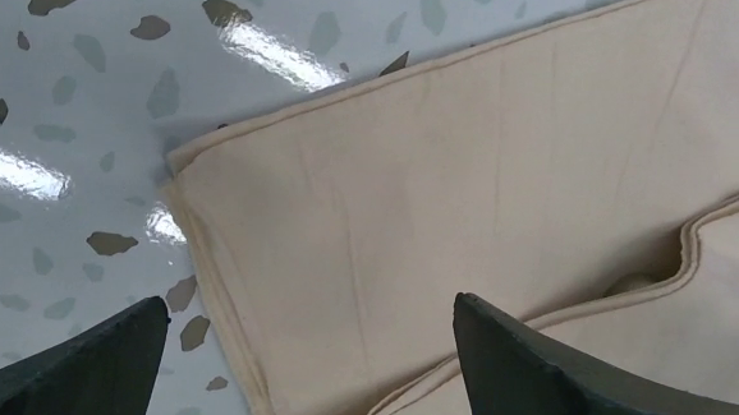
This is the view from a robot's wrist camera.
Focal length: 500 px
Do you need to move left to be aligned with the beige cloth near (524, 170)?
No
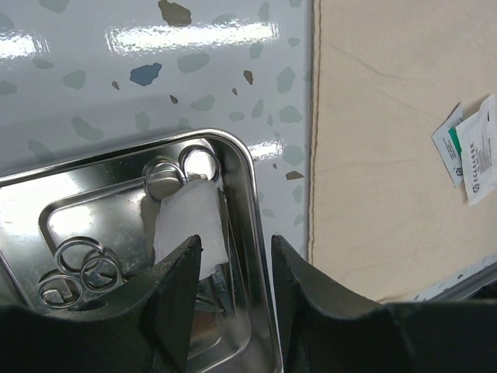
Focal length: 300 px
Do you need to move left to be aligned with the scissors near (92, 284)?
Yes
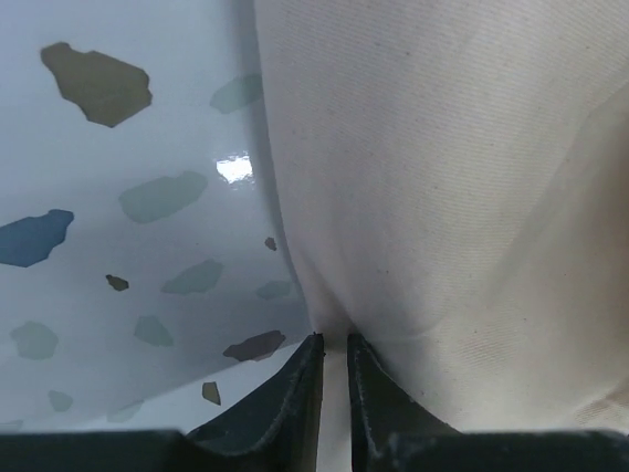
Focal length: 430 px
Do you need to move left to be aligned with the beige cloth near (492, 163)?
No
